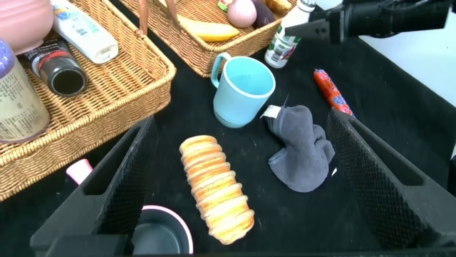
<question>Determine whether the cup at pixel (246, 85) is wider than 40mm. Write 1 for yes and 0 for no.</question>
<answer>1</answer>
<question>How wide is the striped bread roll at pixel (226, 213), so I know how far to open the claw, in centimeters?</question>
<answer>5.6cm</answer>
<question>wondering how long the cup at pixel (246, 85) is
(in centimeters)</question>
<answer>11.2cm</answer>
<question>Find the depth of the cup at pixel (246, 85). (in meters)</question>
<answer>0.376m</answer>
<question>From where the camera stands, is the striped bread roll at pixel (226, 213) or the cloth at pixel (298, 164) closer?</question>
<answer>the striped bread roll</answer>
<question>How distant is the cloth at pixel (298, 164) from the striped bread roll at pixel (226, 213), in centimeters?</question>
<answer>14.1cm</answer>
